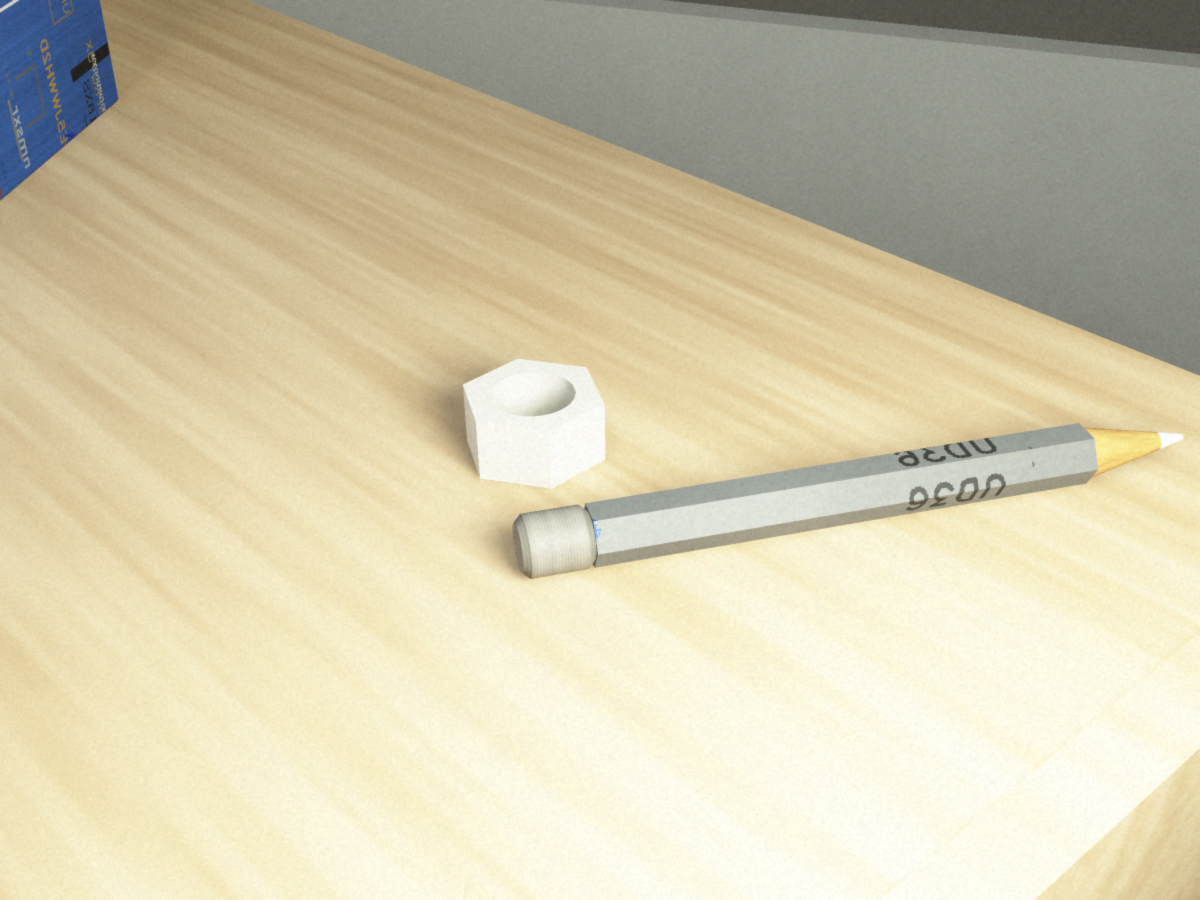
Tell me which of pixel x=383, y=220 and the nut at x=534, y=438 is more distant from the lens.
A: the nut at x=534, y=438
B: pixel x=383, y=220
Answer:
B
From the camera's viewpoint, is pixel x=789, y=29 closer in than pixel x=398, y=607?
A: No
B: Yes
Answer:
A
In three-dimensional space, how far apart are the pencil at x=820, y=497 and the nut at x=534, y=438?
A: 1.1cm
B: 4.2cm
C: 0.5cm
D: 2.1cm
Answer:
B
